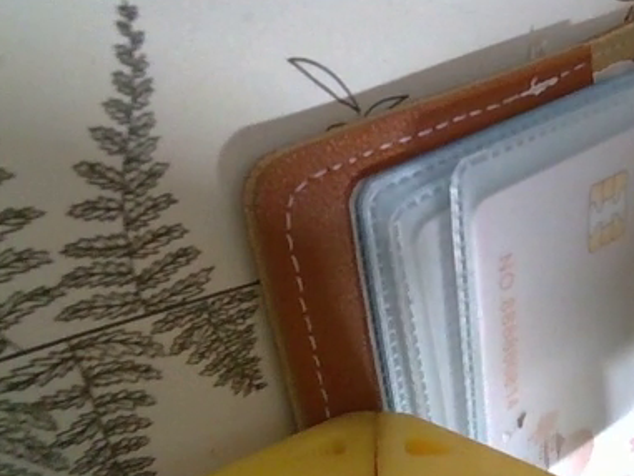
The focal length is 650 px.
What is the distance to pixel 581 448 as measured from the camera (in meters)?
0.114

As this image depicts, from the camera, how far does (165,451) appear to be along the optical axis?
0.270 ft

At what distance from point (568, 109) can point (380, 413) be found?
1.97 inches

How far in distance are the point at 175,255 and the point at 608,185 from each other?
65 millimetres

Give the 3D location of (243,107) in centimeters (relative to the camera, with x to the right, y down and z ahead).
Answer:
(-0.8, -1.5, 7.3)

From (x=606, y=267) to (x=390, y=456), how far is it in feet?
0.162

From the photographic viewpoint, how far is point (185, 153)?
71 millimetres

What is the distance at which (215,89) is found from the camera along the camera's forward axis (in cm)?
7.0

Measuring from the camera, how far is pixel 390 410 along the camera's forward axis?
9.3cm

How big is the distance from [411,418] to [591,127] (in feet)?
0.159

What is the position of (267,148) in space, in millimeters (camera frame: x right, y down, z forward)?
(-6, -10, 76)

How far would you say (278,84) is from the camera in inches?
2.91

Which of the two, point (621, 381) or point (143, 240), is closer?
point (143, 240)

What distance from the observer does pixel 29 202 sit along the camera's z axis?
64 millimetres

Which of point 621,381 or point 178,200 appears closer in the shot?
point 178,200

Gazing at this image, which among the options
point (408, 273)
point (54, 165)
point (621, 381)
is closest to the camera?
point (54, 165)

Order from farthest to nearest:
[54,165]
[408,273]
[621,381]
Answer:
[621,381]
[408,273]
[54,165]

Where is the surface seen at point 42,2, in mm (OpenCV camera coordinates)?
(-25, -21, 59)

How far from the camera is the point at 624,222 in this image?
10.0 centimetres

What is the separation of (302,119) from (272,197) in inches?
0.41

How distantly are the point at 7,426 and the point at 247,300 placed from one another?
2.9 centimetres

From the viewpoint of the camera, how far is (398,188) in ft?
0.265

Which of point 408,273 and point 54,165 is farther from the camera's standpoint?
point 408,273
